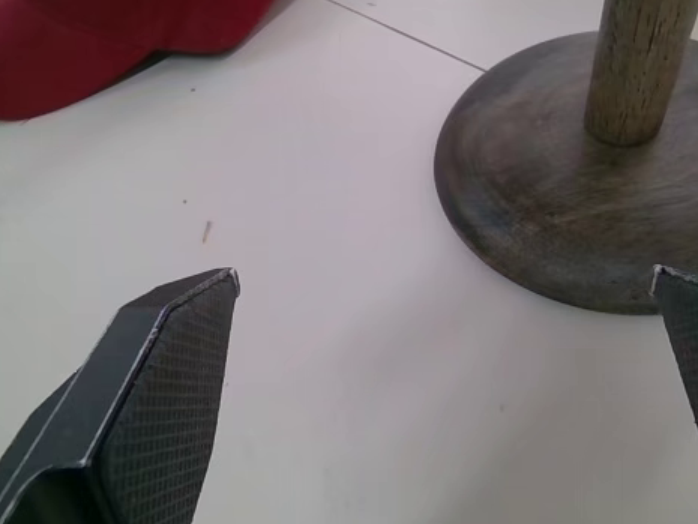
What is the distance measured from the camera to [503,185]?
0.243 meters

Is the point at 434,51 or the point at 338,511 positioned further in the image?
the point at 434,51

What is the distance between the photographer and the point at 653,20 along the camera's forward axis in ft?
0.637

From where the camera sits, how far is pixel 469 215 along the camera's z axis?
0.791 feet

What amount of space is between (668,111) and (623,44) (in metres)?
0.058

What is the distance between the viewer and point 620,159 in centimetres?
23.6

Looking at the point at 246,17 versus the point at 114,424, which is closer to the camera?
the point at 114,424

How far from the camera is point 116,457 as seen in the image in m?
0.061

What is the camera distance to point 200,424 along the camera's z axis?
84 mm

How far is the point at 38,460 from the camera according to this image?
58 millimetres

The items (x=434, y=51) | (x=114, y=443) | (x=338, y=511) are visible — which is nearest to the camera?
(x=114, y=443)

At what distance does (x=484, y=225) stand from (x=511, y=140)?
0.046m

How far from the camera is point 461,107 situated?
0.276 metres

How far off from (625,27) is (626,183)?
0.060m

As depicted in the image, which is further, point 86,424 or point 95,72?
point 95,72

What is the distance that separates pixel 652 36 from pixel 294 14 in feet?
0.790

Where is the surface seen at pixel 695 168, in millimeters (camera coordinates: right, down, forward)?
(137, -37, 230)

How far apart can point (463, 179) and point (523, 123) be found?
0.039 meters

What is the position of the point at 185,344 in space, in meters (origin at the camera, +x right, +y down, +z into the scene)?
(-0.022, 0.011, 0.079)

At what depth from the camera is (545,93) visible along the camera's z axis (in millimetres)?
266

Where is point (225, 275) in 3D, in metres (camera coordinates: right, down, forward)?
(-0.020, 0.002, 0.099)

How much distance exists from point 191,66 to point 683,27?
0.275 m

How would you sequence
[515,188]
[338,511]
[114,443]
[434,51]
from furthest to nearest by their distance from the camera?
1. [434,51]
2. [515,188]
3. [338,511]
4. [114,443]
